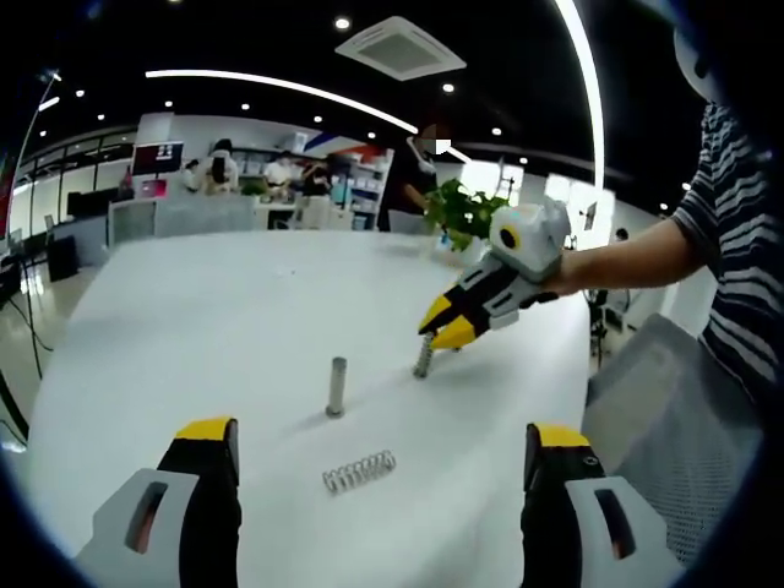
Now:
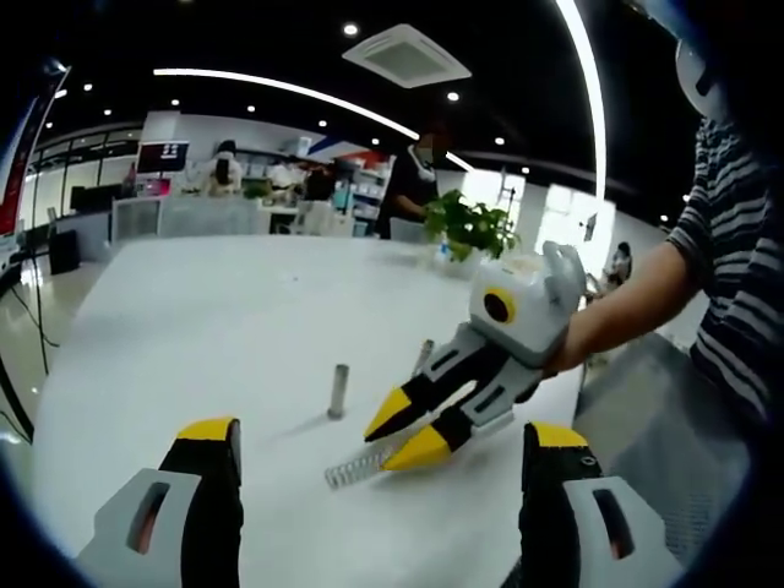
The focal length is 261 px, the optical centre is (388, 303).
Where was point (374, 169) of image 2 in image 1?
[371, 163]
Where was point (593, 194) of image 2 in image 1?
[592, 183]
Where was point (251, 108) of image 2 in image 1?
[246, 106]
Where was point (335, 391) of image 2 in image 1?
[332, 387]
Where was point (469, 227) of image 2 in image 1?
[469, 216]
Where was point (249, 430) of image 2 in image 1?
[246, 429]
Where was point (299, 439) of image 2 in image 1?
[296, 439]
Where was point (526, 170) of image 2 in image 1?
[524, 161]
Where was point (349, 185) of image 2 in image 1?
[347, 180]
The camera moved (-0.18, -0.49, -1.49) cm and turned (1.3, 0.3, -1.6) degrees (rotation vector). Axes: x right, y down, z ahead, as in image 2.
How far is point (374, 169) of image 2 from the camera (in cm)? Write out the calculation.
In image 1: (371, 163)
Lens distortion: too large to triangulate
Depth ≈ 495.2 cm
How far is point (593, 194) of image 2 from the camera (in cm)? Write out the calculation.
In image 1: (592, 183)
Lens distortion: too large to triangulate
Depth ≈ 335.3 cm
